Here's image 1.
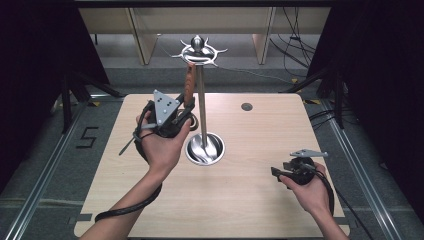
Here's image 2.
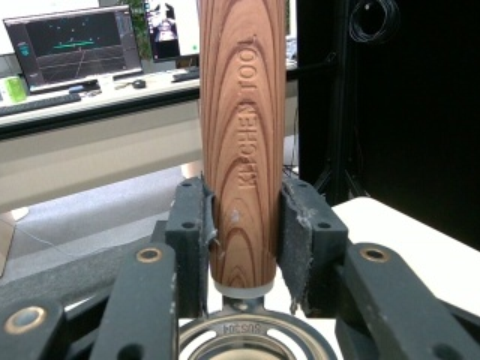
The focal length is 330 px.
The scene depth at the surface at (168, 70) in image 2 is 2.41 m.
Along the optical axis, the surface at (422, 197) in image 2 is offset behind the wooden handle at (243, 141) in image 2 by 1.19 m.
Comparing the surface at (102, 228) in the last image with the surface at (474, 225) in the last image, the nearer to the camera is the surface at (474, 225) in the last image.
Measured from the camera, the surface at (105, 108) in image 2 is 1.25 m away.
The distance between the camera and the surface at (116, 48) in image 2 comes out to 2.07 m.
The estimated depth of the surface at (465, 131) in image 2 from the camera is 1.07 m.
